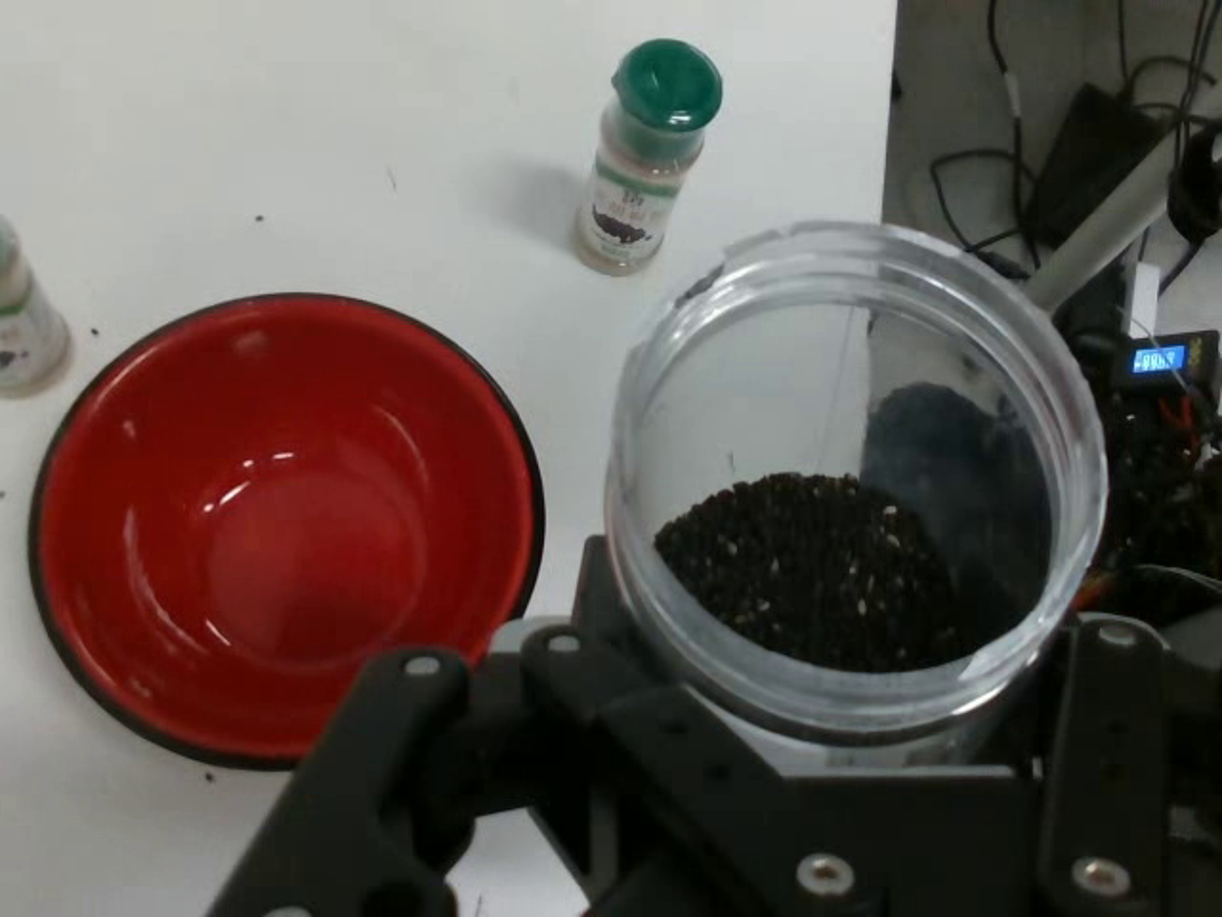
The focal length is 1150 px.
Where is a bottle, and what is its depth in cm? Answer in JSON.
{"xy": [646, 157], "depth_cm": 40.6}
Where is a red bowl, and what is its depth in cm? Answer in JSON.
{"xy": [275, 516], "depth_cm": 41.6}
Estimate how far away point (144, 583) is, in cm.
37.9
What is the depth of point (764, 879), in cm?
9.4
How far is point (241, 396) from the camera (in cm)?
40.2
